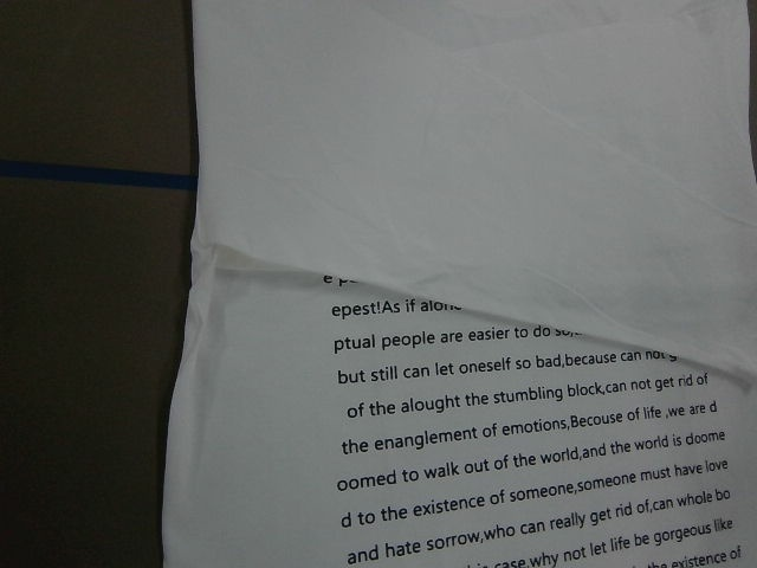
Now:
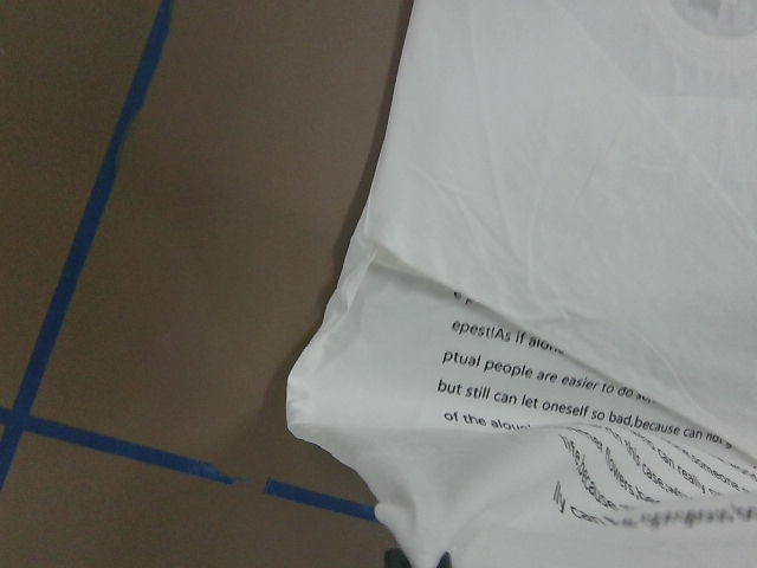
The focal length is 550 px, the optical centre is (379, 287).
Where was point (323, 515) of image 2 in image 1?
out of view
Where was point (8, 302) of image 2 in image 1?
out of view
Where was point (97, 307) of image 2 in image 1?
out of view
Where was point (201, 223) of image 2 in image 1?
out of view
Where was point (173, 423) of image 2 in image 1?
out of view
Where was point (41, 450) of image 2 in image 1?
out of view
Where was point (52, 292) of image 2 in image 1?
out of view
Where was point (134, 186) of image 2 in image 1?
out of view
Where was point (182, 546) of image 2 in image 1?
out of view
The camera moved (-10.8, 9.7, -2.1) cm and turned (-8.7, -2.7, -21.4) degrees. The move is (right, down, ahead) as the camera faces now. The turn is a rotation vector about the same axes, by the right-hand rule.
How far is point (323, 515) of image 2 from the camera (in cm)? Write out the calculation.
Same point in image 1: out of view, so can't triangulate
Estimated depth ≈ 37.6 cm
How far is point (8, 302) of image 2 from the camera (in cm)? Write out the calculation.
Same point in image 1: out of view, so can't triangulate
Estimated depth ≈ 31.8 cm
